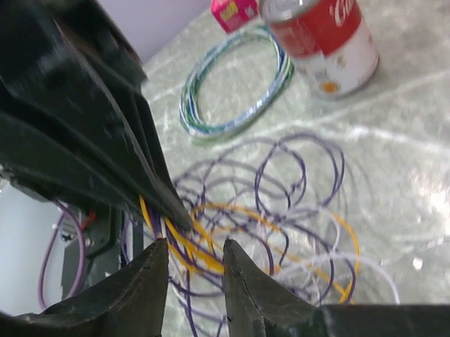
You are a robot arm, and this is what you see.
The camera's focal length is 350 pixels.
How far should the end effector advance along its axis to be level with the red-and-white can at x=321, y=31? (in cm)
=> Roughly 18.6 cm.
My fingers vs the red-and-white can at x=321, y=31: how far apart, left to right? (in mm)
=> Right by 91 mm.
